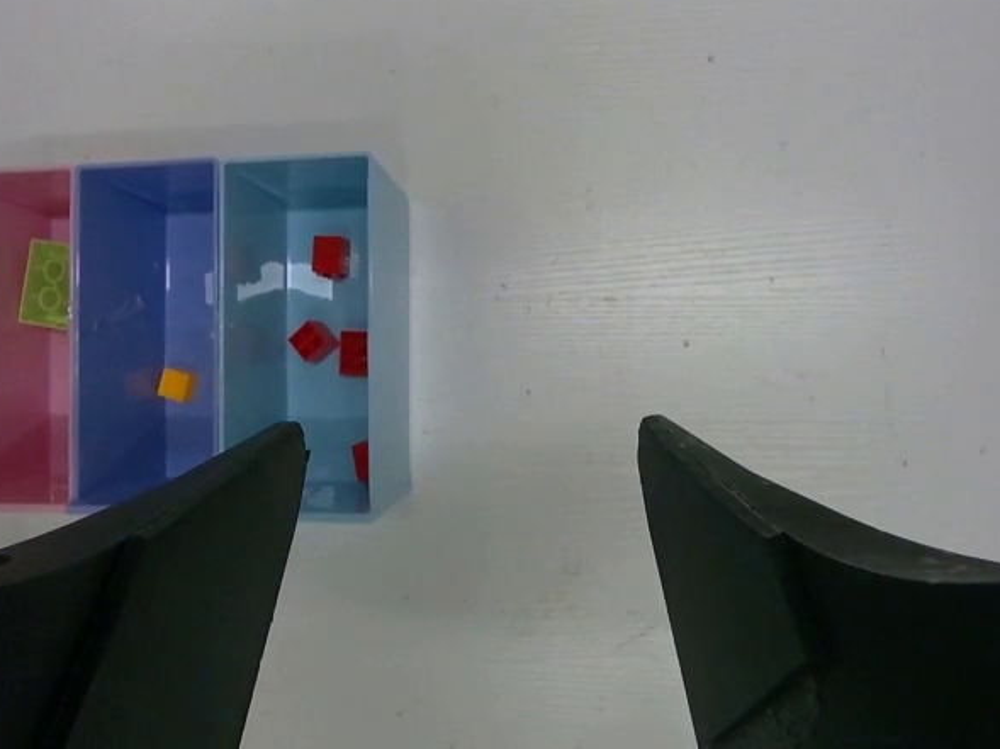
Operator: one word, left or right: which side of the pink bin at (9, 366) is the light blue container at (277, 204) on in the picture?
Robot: Right
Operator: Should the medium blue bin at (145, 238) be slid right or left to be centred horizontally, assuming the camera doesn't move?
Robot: Right
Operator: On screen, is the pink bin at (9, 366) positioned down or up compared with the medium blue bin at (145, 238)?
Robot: Down
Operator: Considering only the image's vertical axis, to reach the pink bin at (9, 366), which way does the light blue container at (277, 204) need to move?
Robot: Down
